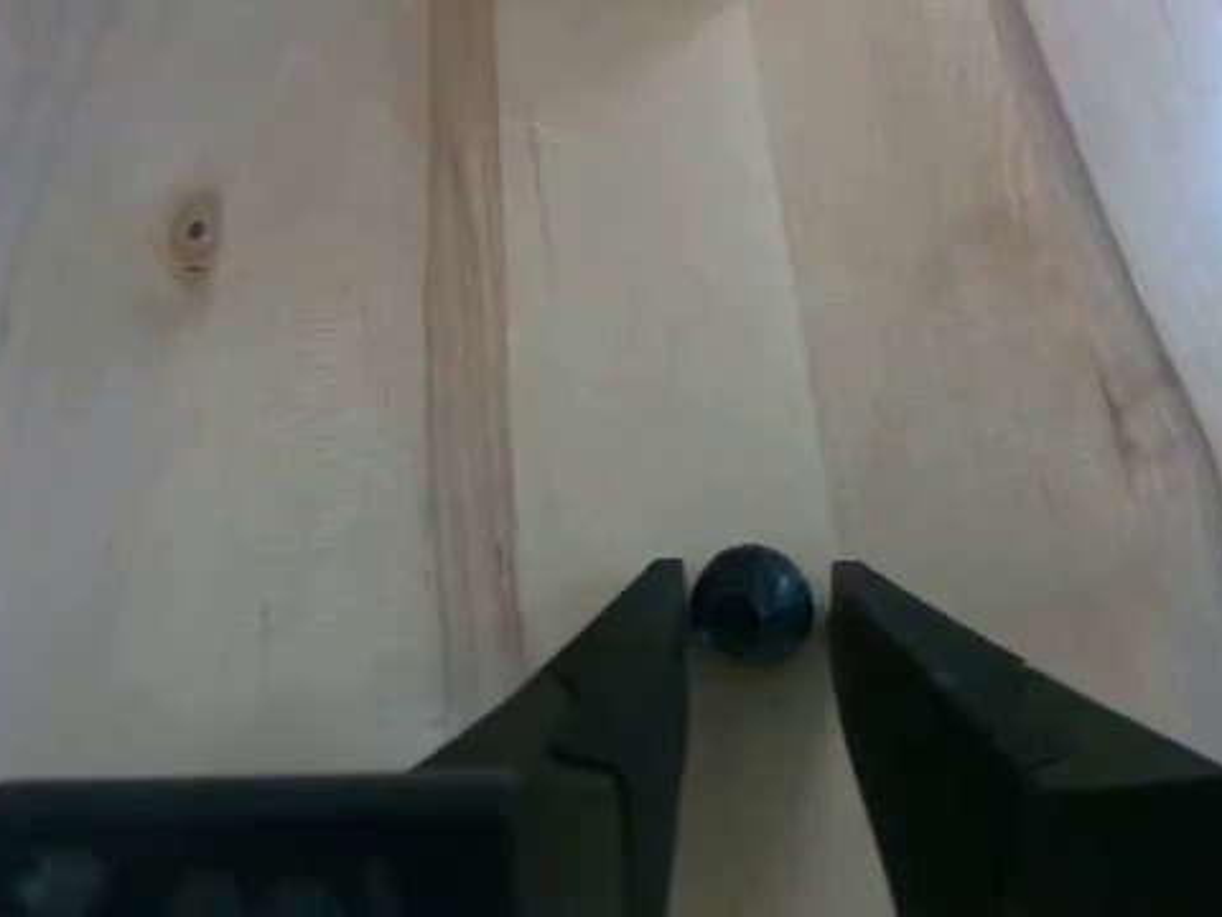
> I'm wondering whether the small dark round berry is less wide than 3.3 cm. Return a boolean.
True
> Tell me the distance from the viewpoint to the small dark round berry. No need to be exact. Reply in plain English.
The small dark round berry lies at roughly 10 cm from the camera.
